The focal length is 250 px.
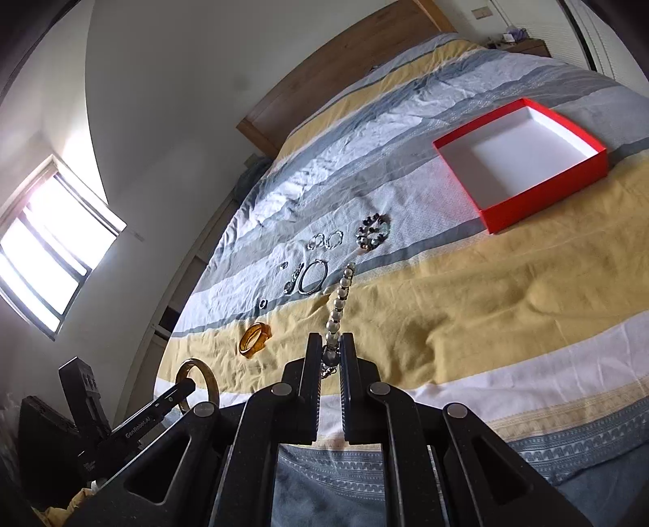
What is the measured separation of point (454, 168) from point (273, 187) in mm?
1062

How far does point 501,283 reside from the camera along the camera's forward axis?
19.7 cm

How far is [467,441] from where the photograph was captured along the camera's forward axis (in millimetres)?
50

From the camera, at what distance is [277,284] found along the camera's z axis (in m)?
0.523

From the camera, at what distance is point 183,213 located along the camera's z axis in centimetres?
166.0

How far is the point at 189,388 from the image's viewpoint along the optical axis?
0.225 m

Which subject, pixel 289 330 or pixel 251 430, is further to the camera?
pixel 289 330

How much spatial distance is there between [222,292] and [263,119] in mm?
1651

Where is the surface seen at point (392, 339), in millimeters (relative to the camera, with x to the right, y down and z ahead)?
(65, 67, 252)

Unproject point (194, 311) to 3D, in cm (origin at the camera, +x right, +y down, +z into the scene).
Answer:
(-51.3, 13.1, 83.6)

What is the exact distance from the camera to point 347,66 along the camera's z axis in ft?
4.234

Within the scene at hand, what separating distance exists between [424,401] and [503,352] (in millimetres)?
80

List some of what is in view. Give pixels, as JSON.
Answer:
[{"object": "red box", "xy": [543, 194]}, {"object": "pearl necklace", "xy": [338, 308]}]

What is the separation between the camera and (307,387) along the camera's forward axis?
0.083 m

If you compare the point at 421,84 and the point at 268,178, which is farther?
the point at 268,178

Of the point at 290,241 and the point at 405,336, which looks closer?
the point at 405,336

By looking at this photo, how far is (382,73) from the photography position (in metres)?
1.094

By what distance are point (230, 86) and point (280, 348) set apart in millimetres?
2138
